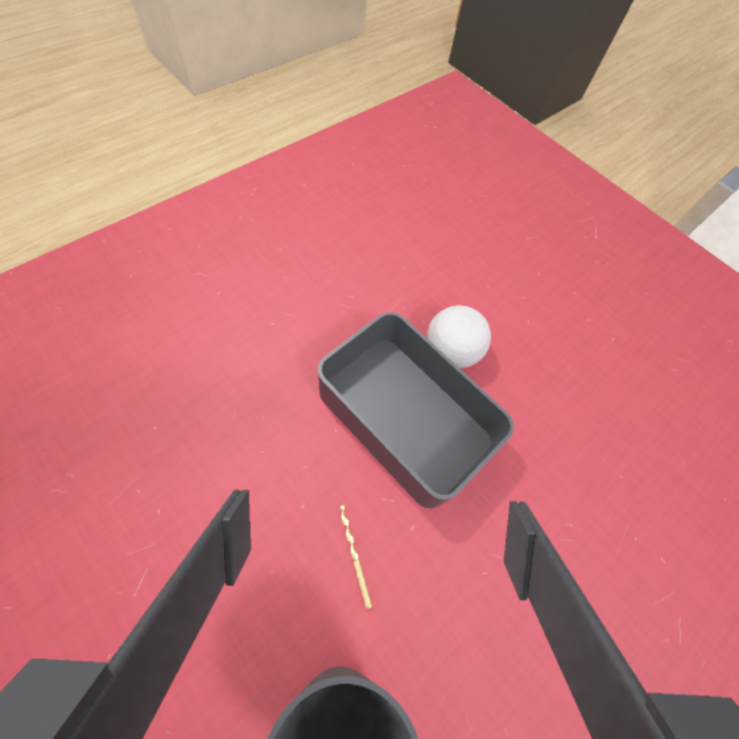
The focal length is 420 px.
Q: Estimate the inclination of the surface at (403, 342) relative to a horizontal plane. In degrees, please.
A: approximately 89°
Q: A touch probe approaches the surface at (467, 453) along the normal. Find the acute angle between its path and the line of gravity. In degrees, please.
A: approximately 0°
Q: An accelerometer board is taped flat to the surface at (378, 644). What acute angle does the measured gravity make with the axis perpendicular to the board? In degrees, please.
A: approximately 0°
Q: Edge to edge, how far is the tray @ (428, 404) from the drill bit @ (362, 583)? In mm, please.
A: approximately 46 millimeters
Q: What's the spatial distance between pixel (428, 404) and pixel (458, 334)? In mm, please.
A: approximately 69 millimeters
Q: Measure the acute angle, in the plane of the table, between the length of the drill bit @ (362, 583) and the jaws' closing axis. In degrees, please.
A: approximately 70°
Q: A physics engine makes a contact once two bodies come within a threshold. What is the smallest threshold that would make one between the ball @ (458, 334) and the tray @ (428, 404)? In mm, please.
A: approximately 6 millimeters
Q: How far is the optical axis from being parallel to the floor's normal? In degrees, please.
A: approximately 26°
